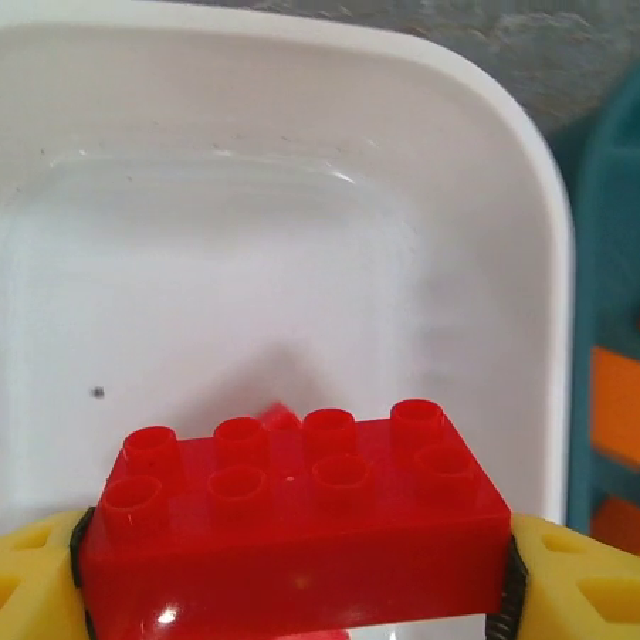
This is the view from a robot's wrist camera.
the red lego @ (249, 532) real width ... 3 cm.
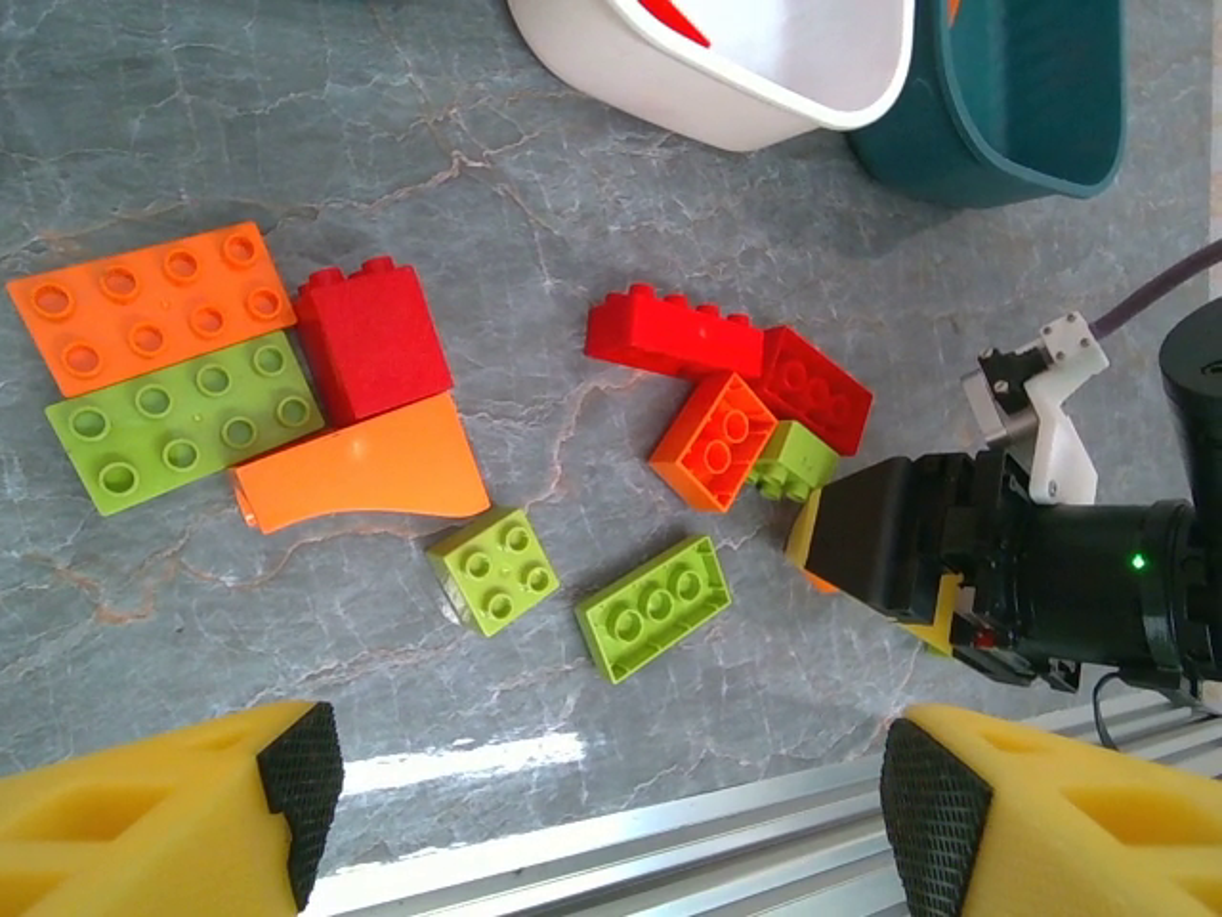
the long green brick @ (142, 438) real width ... 3 cm.
